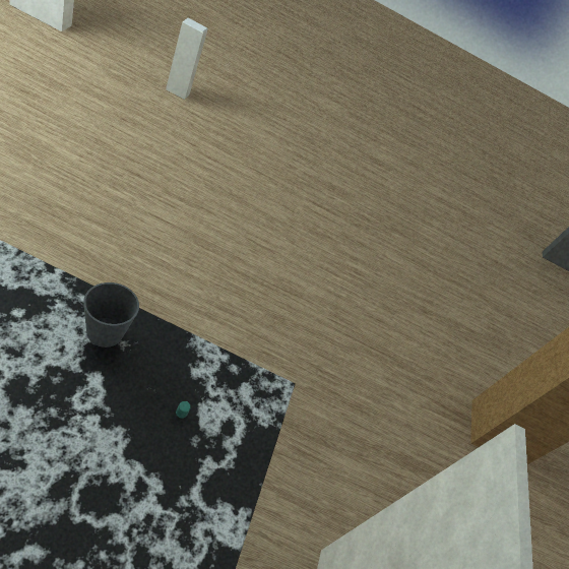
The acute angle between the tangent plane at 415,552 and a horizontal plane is 90°.
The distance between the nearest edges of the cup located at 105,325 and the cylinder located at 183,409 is 5.7 inches.
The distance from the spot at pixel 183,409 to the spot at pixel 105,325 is 7.0 inches.
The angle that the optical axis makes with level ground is 45°.
